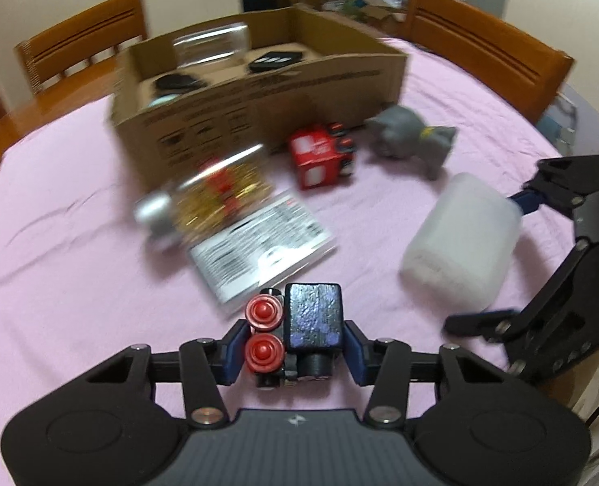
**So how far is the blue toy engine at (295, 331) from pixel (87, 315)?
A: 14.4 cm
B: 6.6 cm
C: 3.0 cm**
A

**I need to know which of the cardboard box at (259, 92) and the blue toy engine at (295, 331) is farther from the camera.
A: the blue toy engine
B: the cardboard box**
B

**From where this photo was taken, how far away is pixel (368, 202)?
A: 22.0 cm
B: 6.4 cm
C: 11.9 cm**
A

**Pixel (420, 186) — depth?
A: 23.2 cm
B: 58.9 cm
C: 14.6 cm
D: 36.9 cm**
A

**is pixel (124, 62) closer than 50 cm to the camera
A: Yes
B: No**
A

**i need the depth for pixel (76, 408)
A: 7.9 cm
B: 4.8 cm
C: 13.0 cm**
B

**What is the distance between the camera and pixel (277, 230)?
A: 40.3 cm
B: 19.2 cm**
B

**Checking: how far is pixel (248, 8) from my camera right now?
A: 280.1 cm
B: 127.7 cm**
A

